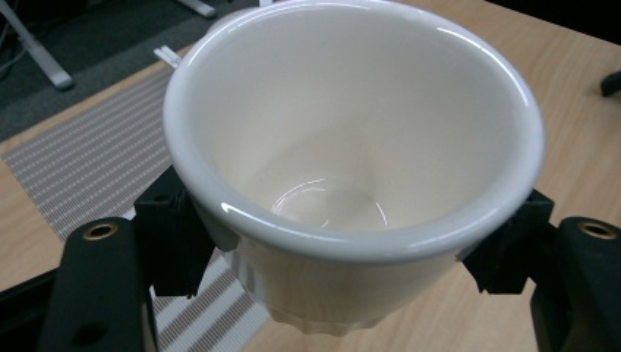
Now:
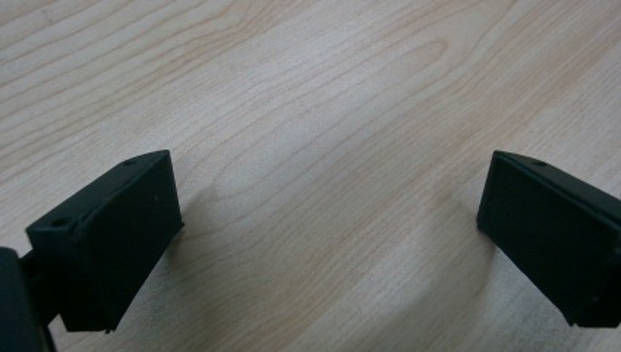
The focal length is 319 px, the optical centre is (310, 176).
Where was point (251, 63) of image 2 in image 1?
out of view
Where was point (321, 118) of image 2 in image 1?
out of view
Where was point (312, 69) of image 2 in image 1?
out of view
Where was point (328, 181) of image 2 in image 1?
out of view
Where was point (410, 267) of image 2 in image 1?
out of view
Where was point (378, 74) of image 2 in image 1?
out of view
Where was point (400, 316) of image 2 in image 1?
out of view
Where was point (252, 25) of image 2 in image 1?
out of view
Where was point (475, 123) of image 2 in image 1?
out of view
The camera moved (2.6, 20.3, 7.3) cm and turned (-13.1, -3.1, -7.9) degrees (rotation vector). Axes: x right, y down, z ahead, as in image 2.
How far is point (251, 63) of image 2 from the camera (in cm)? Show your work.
In image 1: out of view, so can't triangulate
Depth by eye ≈ 11.8 cm
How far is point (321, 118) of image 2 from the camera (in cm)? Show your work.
In image 1: out of view, so can't triangulate
Depth by eye ≈ 11.0 cm
